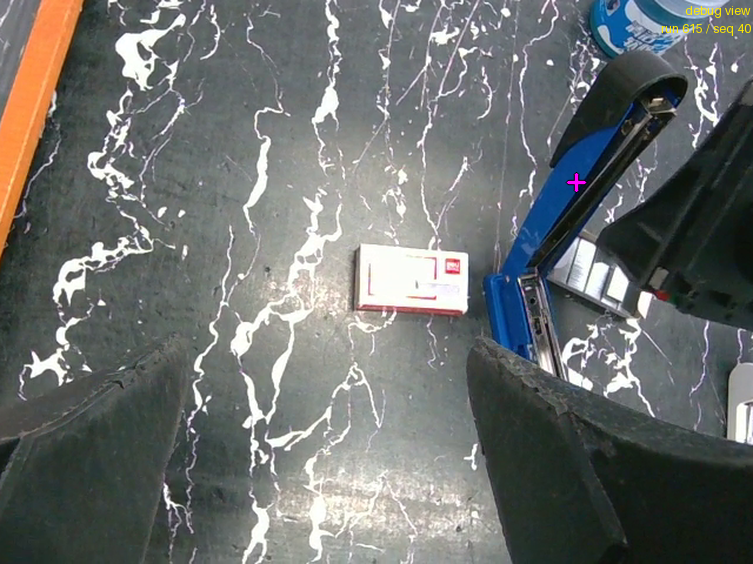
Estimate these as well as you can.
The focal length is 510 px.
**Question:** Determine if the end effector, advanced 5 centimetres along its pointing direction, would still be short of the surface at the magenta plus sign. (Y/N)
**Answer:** Y

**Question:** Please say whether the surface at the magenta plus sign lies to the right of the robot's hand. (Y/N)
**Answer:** Y

